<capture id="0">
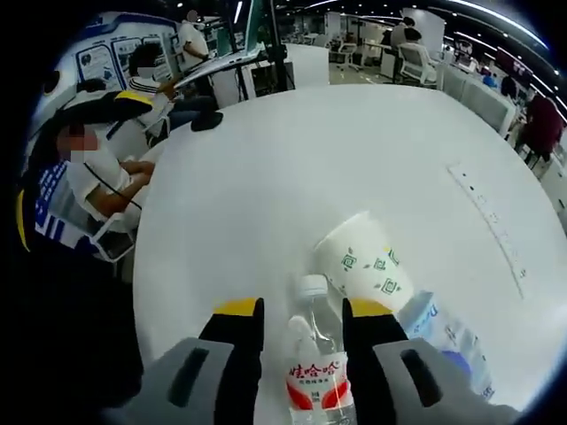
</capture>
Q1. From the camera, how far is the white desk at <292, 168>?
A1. 291 mm

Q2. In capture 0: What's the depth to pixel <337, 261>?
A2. 140 mm

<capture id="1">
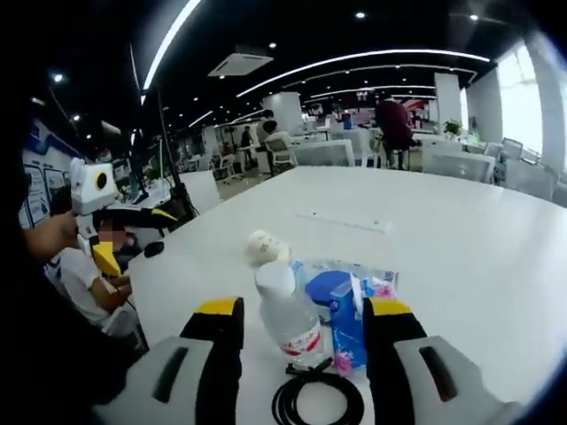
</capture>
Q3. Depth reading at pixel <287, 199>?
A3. 788 mm

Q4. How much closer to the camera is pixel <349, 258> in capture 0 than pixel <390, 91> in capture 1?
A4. 3948 mm

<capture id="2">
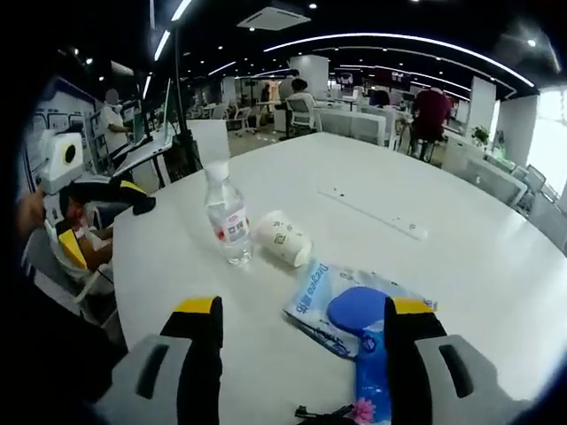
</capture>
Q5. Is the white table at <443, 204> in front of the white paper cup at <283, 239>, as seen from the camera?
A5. no

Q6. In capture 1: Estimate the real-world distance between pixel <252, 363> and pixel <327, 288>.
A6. 189 mm

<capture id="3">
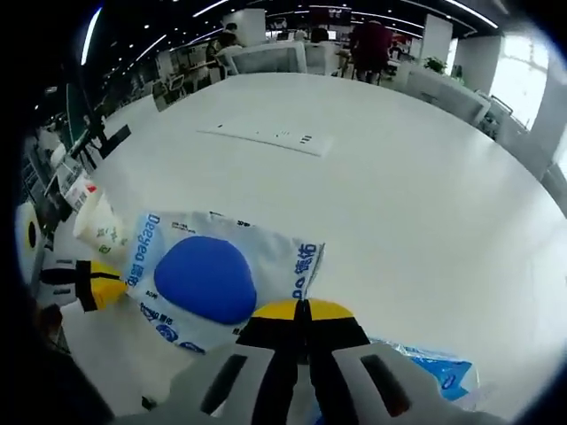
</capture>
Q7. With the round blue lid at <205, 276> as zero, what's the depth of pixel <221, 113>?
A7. 258 mm

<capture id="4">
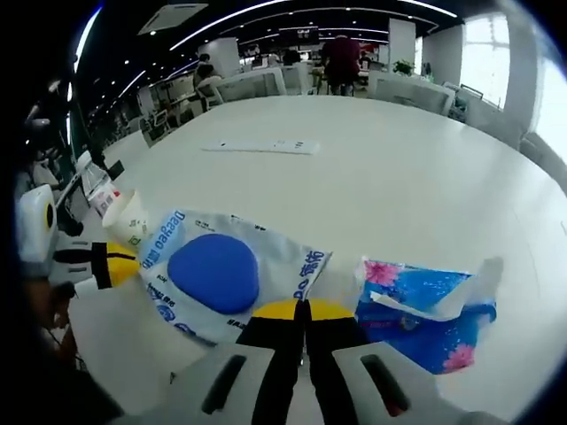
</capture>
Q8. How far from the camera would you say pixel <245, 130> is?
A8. 486 mm

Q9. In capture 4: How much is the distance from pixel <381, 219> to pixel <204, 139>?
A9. 545 mm

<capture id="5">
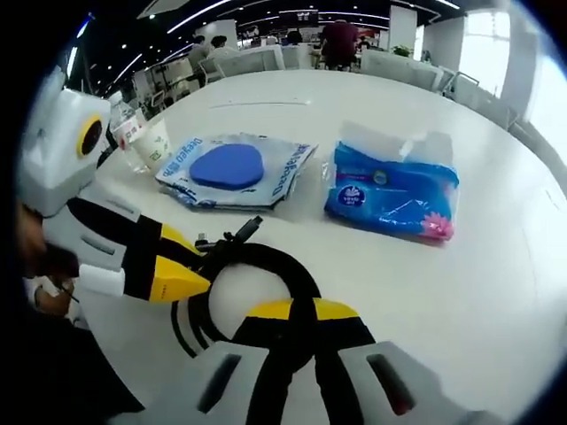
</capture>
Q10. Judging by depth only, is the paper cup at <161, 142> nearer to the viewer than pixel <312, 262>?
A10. no

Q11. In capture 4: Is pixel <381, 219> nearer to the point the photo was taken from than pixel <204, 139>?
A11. yes

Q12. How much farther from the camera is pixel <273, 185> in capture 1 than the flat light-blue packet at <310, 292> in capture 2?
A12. 751 mm

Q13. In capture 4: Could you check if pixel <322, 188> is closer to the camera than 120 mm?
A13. no

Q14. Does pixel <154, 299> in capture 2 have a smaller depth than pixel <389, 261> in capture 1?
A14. yes

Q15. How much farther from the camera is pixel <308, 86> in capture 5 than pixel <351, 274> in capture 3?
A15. 342 mm

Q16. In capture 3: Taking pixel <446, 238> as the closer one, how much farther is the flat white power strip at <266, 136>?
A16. 131 mm

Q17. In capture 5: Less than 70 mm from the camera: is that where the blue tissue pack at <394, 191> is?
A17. no

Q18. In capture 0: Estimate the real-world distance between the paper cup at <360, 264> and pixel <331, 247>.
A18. 26 mm

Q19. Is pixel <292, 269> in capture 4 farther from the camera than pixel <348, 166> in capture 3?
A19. no

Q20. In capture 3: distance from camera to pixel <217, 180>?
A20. 248 mm

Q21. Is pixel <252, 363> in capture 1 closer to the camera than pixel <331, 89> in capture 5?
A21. yes

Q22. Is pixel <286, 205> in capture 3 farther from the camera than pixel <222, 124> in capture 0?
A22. no

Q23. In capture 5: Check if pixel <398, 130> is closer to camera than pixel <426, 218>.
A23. no

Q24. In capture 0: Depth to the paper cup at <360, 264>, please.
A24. 132 mm

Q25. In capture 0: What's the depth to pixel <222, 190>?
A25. 279 mm

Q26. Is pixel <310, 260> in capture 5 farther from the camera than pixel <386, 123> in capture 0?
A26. no

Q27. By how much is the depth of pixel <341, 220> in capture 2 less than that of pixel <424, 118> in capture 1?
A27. 3324 mm

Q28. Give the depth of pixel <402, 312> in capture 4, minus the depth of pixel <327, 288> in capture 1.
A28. -216 mm

